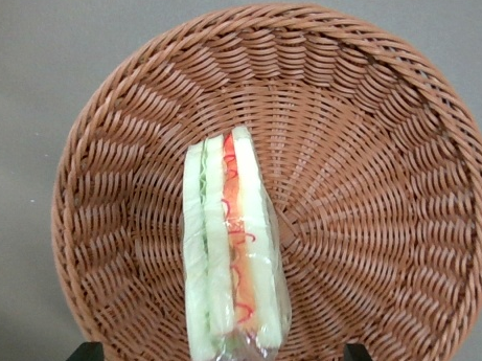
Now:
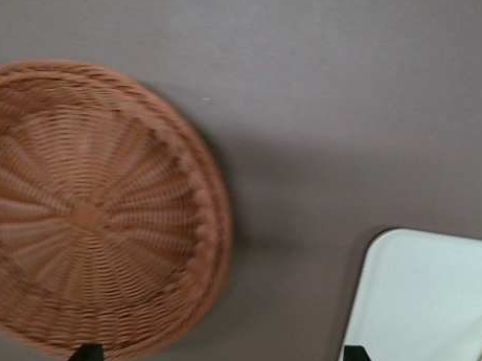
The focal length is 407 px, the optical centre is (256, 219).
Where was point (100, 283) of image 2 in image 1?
hidden
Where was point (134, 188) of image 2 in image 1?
[344, 215]
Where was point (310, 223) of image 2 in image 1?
out of view
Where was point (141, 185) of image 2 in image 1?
[355, 214]
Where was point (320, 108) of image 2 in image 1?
out of view
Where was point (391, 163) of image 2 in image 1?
out of view
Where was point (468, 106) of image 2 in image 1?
out of view
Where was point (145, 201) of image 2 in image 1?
[351, 235]
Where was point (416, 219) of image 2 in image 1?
out of view
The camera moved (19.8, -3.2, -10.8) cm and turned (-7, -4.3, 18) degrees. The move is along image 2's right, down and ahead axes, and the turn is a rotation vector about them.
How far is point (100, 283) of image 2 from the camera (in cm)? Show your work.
Match in image 1: hidden, so can't triangulate
Depth ≈ 43.5 cm
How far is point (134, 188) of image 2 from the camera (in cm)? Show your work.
Match in image 1: (344, 215)
Lens distortion: small
Corrected for the turn = (344, 215) rotated by (7, 4.3, -18) degrees = (364, 132)
Shift in x = 364 - 134 = 230 px
Pixels from centre = 364 - 256 = 108 px
Depth = (focal length * move right - pixels from centre * move ahead) / shift = (407 * 19.8 - 108 * (-10.8)) / 230 = (8058.6 - (-1166.4)) / 230 = 9225 / 230 = 40.1 cm
